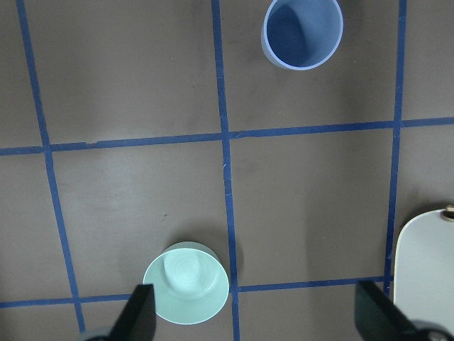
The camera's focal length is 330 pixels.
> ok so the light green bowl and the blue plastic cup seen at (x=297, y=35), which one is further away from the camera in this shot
That's the light green bowl.
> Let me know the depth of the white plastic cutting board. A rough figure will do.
Around 51 centimeters.
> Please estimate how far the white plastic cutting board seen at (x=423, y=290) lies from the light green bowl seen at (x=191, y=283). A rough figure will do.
I get 36 centimeters.
